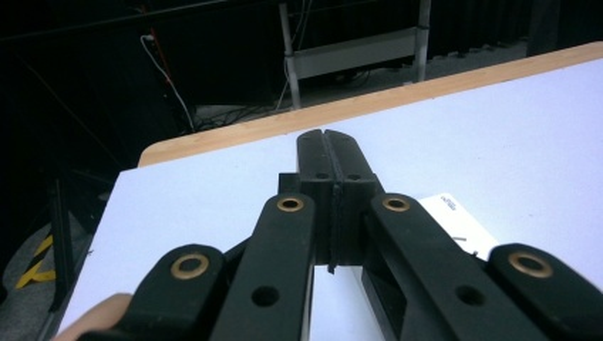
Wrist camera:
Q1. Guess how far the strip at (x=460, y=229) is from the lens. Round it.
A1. 8 inches

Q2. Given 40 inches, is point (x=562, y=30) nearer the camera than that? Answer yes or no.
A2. No

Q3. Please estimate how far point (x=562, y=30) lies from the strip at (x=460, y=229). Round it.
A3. 61 inches

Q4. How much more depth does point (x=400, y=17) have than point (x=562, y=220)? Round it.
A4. 70 inches

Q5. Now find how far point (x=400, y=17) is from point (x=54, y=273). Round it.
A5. 90 inches

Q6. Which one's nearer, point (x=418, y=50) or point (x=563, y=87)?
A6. Point (x=563, y=87)

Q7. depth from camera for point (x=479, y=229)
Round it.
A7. 8 inches

